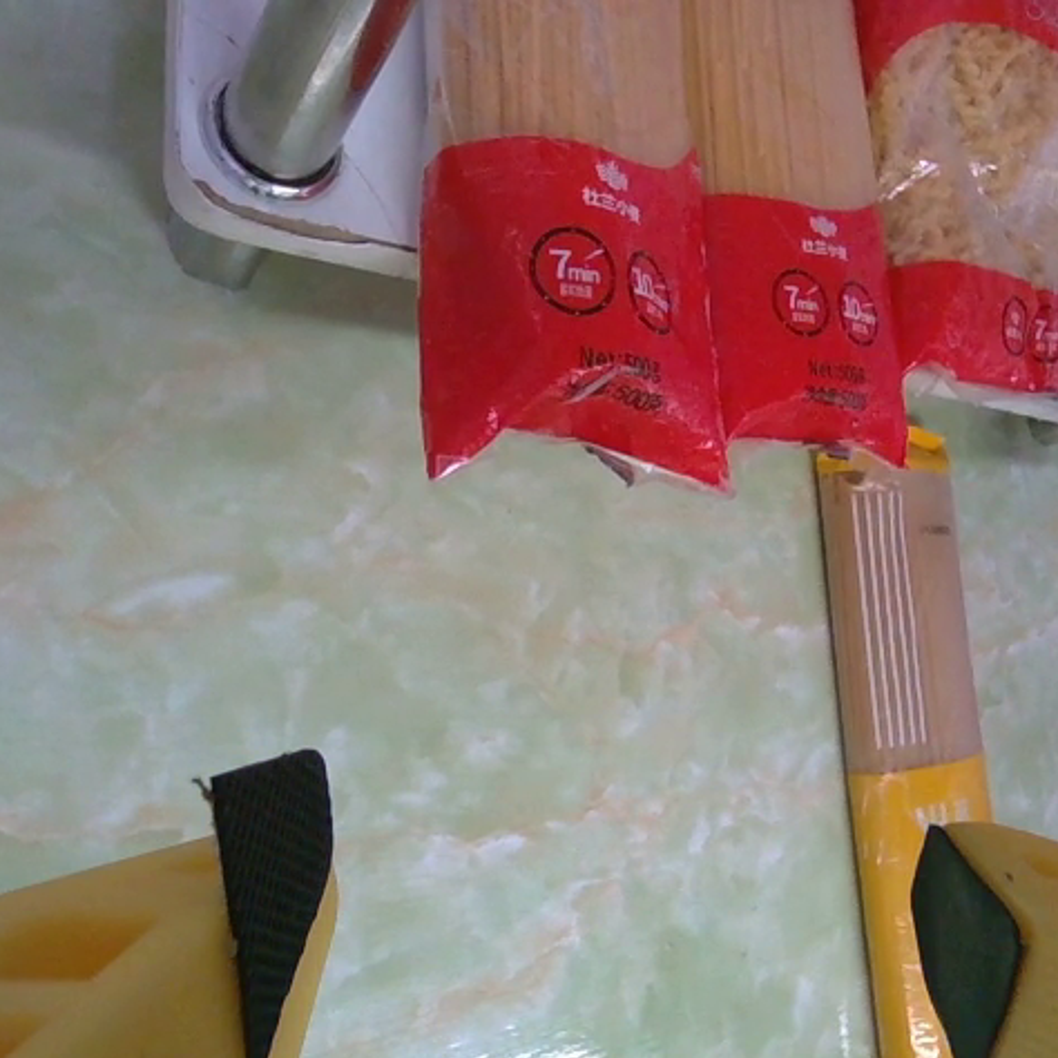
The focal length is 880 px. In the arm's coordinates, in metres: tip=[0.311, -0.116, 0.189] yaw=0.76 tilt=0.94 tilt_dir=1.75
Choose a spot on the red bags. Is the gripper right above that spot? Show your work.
Red bags: pixel (565, 293)
Spot straight below the gripper: (236, 761)
Gap right in the image ≈ 0.036 m
Gap up in the image ≈ 0.106 m
Image right, in the arm's axes = (cos(yaw), sin(yaw)) = (cos(0.76), sin(0.76)) = (0.725, 0.689)
Image up, in the arm's axes = (-sin(yaw), cos(yaw)) = (-0.689, 0.725)
Move = gap right · image right + gap up · image up = 0.036 · (0.725, 0.689) + 0.106 · (-0.689, 0.725) = (-0.047, 0.102) m
New position = tip + move = (0.311, -0.116) + (-0.047, 0.102) = (0.264, -0.014) m
Distance to move = √((-0.047)² + 0.102²) = 0.112 m
Lined up (within 0.02 m)? 0.112 ≥ 0.02, so no
